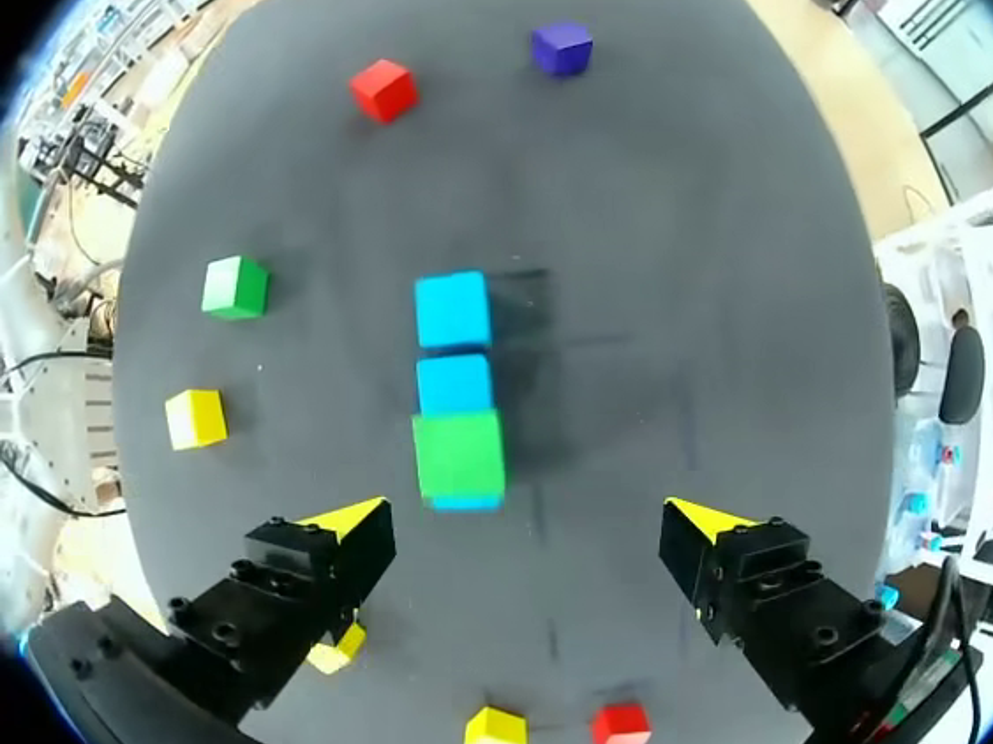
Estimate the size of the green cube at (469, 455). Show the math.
Actual size ~ 2.9 cm
Edge pixels: (417, 460), (502, 452)
Size in the image = sqrt((502 - 417)**2 + (460 - 452)**2) = 85 px
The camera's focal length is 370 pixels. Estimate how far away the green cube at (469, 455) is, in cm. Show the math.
Distance = focal length * actual size / size in the image = 370 * 2.9 / 85 = 12.6 cm
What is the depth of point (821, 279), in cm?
19.5
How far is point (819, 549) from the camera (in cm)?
18.7
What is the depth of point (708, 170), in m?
0.194
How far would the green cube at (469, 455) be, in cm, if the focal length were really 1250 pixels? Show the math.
Distance = focal length * actual size / size in the image = 1250 * 2.9 / 85 = 42.6 cm
